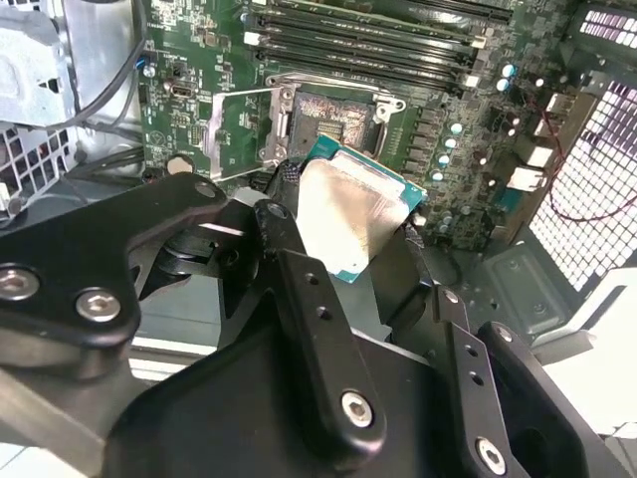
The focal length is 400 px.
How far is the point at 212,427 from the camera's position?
0.06 m

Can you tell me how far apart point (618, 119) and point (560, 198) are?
0.06 meters

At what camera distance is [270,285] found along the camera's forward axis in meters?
0.09

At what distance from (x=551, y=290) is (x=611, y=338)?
42 mm

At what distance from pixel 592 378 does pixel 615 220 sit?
0.322 ft

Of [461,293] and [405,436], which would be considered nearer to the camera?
[405,436]

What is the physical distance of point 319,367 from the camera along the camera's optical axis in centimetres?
6.5

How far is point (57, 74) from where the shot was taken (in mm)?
206

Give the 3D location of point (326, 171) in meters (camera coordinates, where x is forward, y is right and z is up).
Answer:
(0.136, 0.004, 0.023)

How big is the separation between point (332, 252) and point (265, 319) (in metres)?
0.07

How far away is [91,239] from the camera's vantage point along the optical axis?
7.1cm

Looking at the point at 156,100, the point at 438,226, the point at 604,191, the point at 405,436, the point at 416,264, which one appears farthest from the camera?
the point at 438,226

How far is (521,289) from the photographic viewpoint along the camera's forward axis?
0.28 m

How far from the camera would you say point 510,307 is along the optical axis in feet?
0.90

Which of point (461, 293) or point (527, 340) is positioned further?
point (461, 293)

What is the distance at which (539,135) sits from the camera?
285 mm

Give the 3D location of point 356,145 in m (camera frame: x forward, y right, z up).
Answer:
(0.306, 0.031, 0.071)

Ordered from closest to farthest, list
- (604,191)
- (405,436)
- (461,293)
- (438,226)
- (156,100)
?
1. (405,436)
2. (604,191)
3. (156,100)
4. (461,293)
5. (438,226)

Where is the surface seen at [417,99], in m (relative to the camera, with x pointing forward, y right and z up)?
(0.287, 0.074, 0.101)

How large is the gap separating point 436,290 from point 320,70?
0.21 m

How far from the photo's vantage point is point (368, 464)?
61 mm

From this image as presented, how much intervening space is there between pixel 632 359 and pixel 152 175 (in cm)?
35.6

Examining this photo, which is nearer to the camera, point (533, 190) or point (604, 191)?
point (604, 191)
